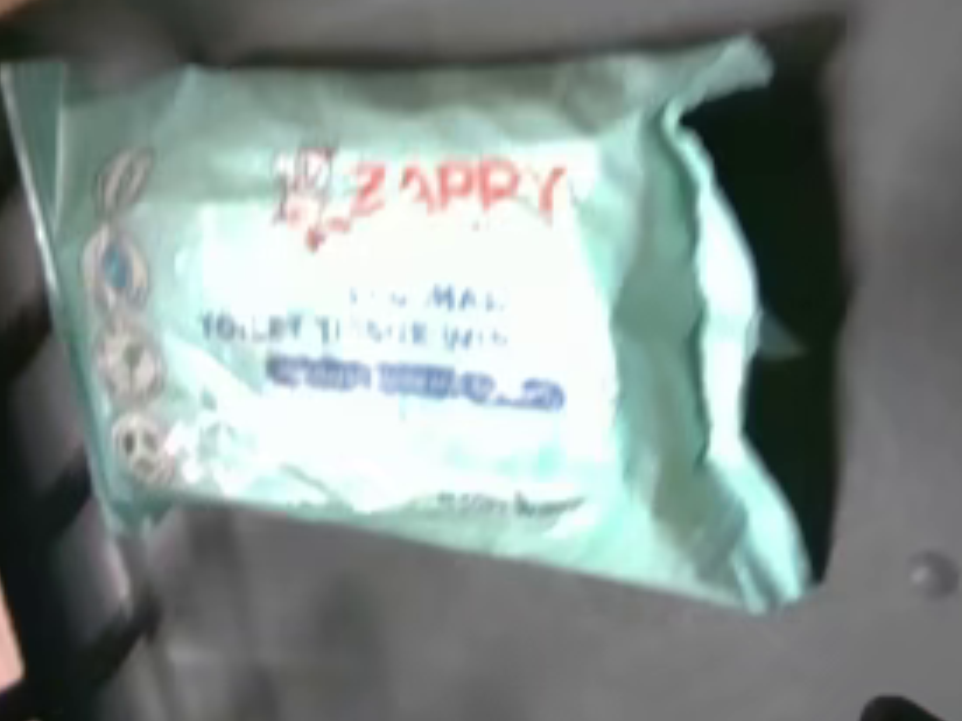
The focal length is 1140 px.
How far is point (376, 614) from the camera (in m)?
0.209
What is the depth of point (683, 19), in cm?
15.7
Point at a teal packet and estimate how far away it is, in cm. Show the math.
Position in the image: (404, 274)
Opposite edges: (399, 70), (413, 536)
Span in pixels = √((413 − 399)² + (536 − 70)²) = 466 px
True span ≈ 7.0 cm
Distance = focal length × true span / span in pixels = 1140 × 7.0 / 466 = 17.1 cm
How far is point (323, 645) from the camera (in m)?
0.217
